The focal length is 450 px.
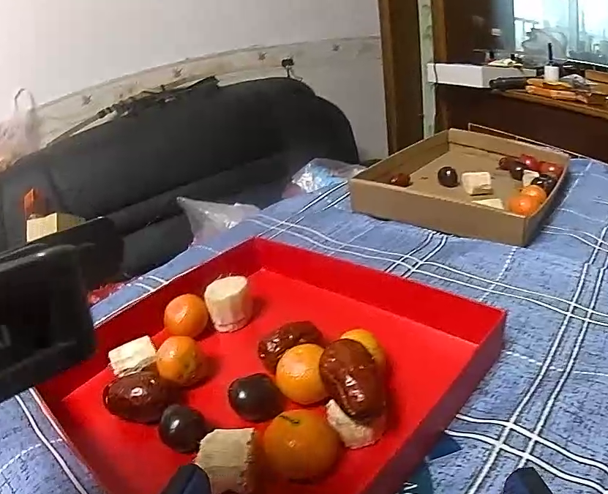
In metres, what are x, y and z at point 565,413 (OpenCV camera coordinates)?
(0.148, 0.089, 0.209)

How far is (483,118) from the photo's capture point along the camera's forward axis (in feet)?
3.632

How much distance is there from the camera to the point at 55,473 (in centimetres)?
21.4

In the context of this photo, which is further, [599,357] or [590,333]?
[590,333]

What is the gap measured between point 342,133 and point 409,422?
4.244ft

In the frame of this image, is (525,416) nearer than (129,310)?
Yes

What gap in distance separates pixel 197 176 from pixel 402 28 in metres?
0.834

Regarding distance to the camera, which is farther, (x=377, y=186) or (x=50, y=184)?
(x=50, y=184)

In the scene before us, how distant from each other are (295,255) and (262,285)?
4.0cm

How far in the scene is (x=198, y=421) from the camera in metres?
0.230

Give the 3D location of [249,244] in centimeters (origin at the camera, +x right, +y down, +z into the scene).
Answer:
(-4.9, -0.3, 40.1)

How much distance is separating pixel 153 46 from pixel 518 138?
109.8 cm

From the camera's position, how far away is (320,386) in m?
0.241

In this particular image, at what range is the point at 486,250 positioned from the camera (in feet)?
1.266

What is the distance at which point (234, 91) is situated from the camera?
131.1 centimetres

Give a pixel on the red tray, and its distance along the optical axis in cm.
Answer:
[362,284], 33.7 cm

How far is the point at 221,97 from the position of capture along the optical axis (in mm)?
1287

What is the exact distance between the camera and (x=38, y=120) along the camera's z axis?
115.3 centimetres
